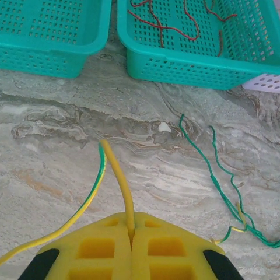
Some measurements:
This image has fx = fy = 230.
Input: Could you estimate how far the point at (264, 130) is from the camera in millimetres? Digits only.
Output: 422
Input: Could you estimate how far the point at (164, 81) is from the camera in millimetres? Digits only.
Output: 394
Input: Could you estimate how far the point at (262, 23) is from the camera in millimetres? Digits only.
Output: 395
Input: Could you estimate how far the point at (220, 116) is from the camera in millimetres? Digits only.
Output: 409
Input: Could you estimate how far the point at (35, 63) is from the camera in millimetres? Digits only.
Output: 302
